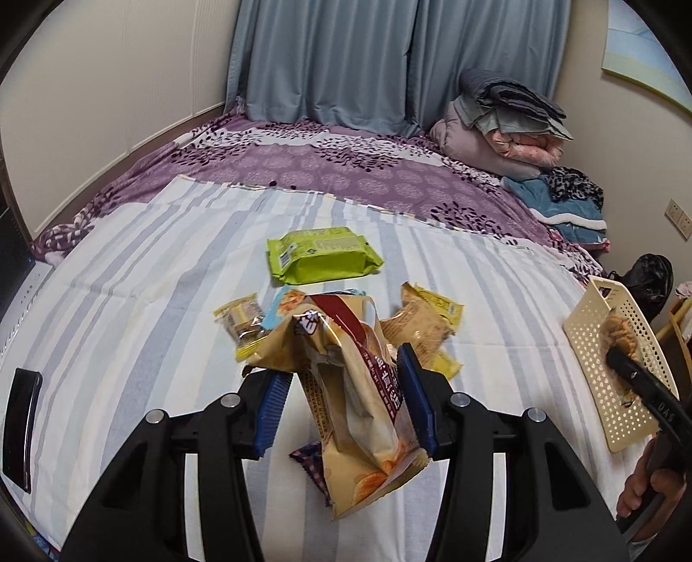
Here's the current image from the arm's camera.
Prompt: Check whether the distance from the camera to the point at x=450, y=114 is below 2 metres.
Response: Yes.

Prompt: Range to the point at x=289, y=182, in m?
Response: ~0.696 metres.

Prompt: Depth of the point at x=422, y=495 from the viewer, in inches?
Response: ~6.6 inches.

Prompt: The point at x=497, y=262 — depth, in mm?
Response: ~466 millimetres.

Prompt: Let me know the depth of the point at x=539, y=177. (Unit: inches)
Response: ~39.0 inches.

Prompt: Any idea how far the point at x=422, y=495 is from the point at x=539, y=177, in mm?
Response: ~1430 millimetres.

